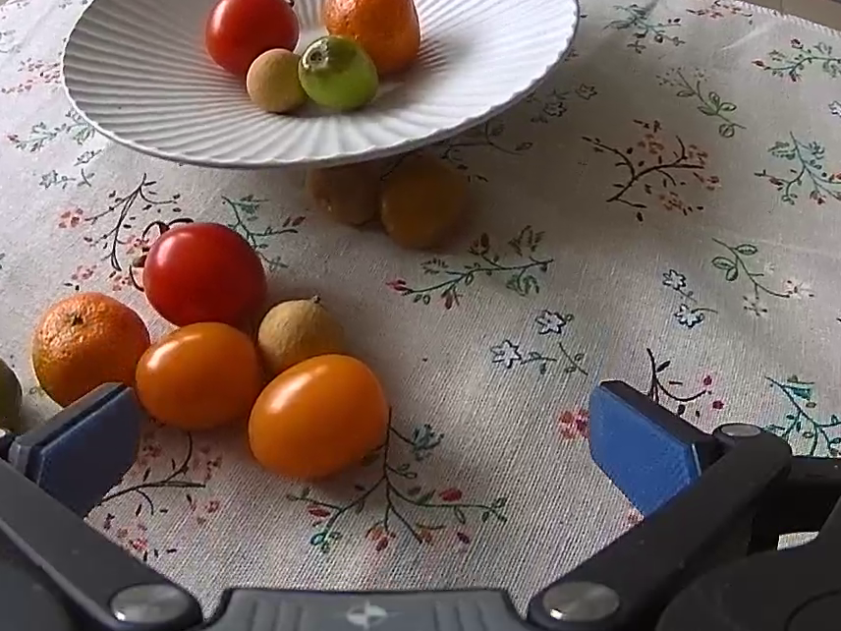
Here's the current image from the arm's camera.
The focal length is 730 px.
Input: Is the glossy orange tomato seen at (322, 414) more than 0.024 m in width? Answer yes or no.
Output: yes
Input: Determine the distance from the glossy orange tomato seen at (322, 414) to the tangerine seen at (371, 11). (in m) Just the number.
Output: 0.165
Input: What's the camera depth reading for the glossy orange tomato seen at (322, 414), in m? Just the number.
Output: 0.174
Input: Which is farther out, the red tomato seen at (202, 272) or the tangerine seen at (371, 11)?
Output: tangerine
